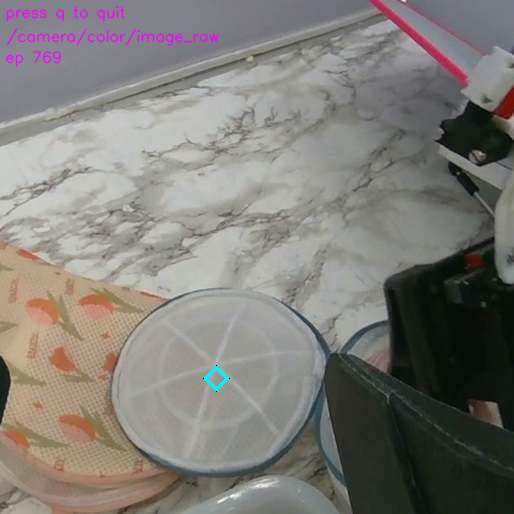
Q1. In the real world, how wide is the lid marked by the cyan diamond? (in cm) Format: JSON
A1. {"value_cm": 15.5}

